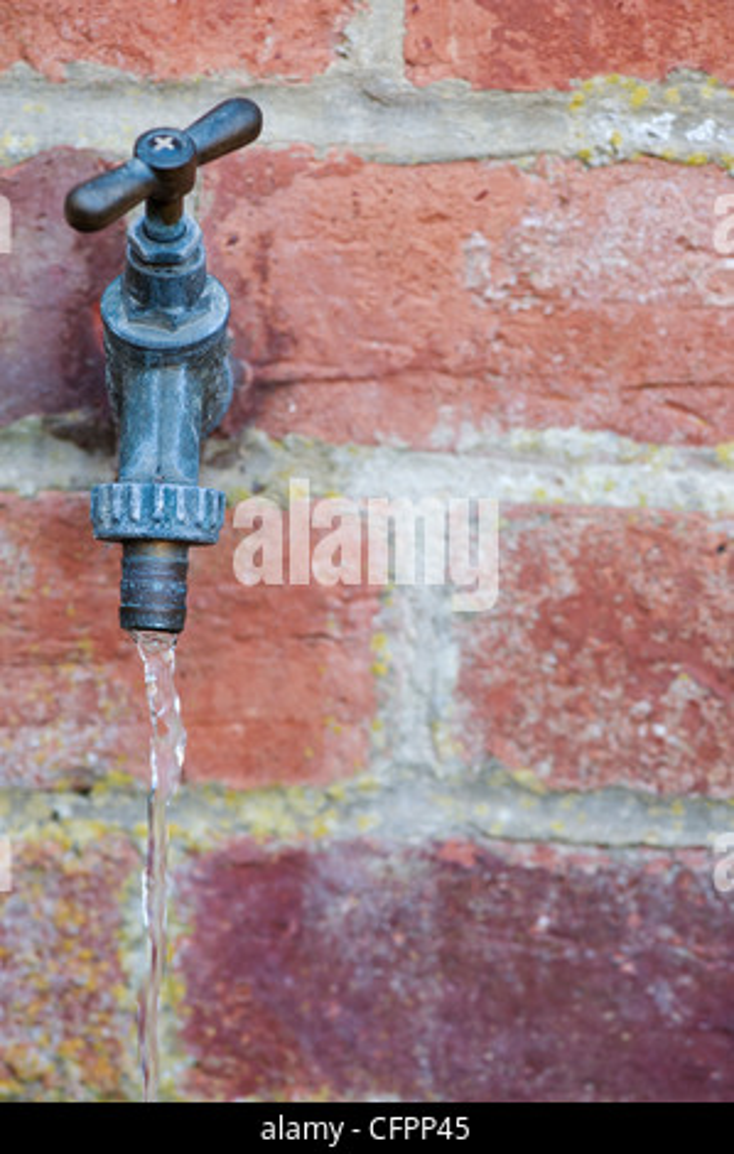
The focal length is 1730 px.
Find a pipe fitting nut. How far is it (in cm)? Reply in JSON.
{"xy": [158, 511], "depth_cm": 41.5}
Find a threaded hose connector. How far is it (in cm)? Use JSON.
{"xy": [153, 585], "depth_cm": 41.3}
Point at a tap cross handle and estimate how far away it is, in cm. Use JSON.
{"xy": [163, 168], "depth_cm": 38.7}
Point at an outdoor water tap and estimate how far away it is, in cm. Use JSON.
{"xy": [160, 359], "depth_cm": 43.2}
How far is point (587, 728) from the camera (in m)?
0.490
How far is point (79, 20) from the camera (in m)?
0.483
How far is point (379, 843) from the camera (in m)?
0.490
